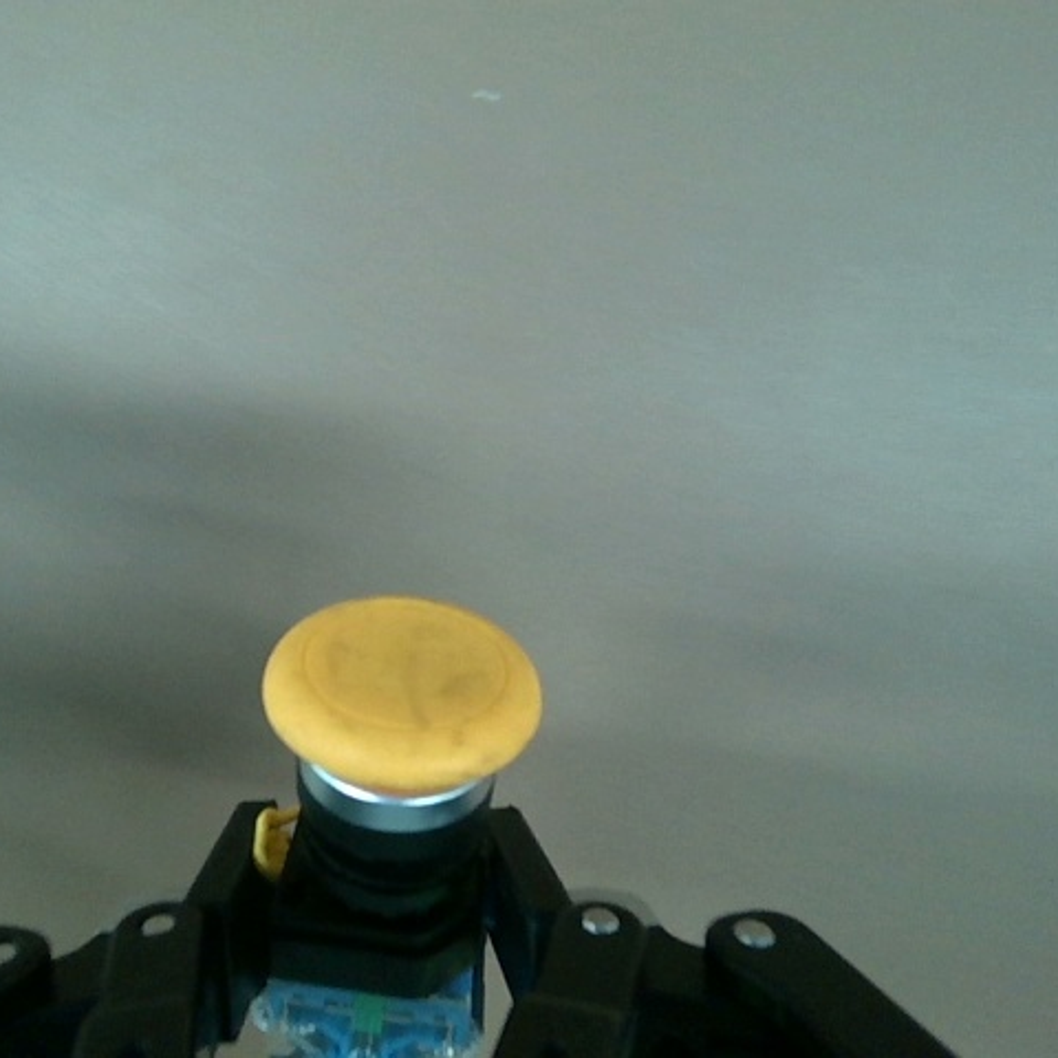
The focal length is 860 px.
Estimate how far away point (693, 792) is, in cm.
25.9
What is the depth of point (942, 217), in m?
0.231
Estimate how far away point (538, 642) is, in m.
0.258
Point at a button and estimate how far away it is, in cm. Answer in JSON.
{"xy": [402, 695], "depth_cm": 12.1}
